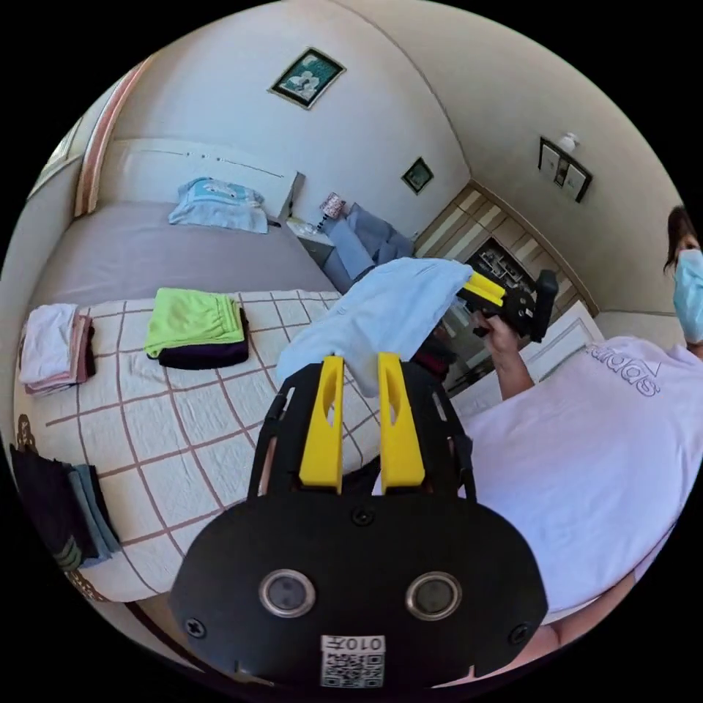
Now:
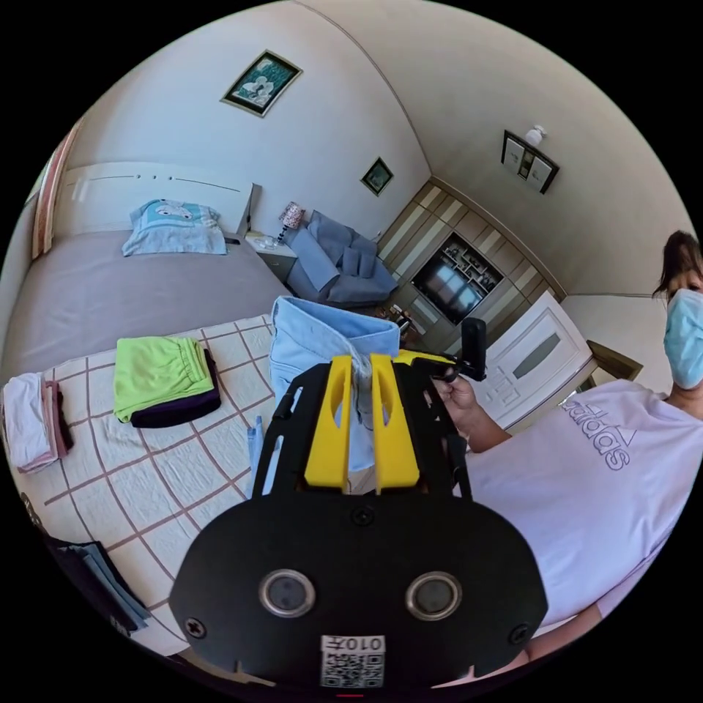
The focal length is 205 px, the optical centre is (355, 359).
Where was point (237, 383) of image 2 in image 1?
[266, 343]
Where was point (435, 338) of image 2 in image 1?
[464, 343]
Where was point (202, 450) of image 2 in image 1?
[222, 396]
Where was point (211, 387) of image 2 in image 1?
[242, 338]
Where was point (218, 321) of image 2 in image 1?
[254, 289]
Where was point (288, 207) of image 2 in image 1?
[330, 197]
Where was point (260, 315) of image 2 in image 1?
[295, 289]
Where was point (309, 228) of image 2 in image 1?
[348, 220]
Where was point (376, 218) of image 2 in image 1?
[414, 216]
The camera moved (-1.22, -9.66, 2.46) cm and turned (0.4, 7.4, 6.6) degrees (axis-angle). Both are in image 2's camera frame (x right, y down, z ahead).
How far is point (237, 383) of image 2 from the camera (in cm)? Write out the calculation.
Match in image 1: (266, 343)
Lens distortion: too large to triangulate
Depth ~ 67.2 cm
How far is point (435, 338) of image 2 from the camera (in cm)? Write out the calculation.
Match in image 1: (464, 343)
Lens distortion: too large to triangulate
Depth ~ 370.0 cm
